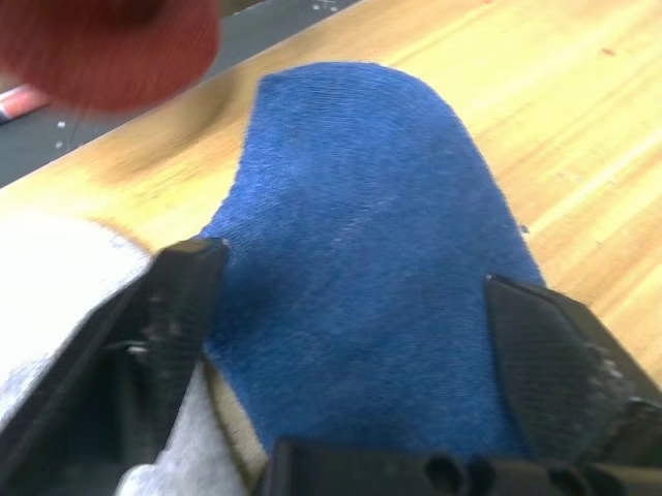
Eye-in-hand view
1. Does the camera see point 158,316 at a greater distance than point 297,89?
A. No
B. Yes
A
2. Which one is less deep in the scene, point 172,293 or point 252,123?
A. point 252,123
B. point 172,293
B
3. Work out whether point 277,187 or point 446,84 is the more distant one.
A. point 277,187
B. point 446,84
B
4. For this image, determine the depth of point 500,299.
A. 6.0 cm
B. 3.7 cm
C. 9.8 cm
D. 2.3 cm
C
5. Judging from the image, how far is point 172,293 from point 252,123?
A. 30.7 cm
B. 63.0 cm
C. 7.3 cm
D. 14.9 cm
C
